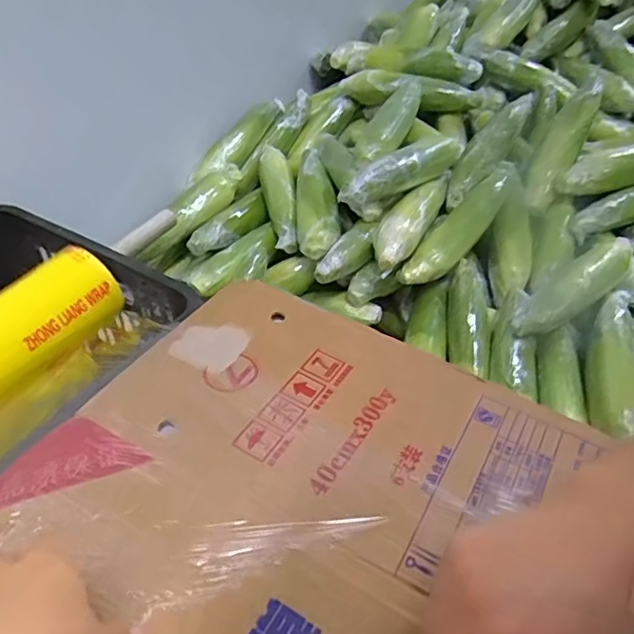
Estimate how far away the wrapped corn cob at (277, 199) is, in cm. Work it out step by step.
Endpoints: (267, 145), (294, 253)
Physical size ~ 17.9 cm
Size in the image = sqrt((294 - 267)**2 + (253 - 145)**2) = 111 px
Focal length ~ 560 px
Depth = focal length * physical size / size in the image = 560 * 17.9 / 111 = 90.3 cm
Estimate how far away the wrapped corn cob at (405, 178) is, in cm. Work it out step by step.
Endpoints: (339, 200), (459, 143)
Physical size ~ 19.9 cm
Size in the image = sqrt((459 - 339)**2 + (200 - 143)**2) = 133 px
Depth = focal length * physical size / size in the image = 560 * 19.9 / 133 = 83.8 cm
